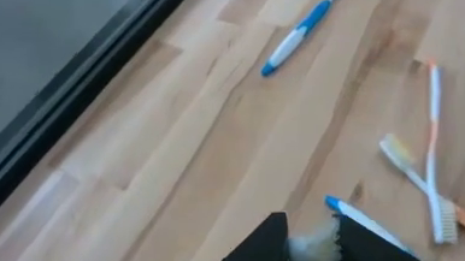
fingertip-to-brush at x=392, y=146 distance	9in
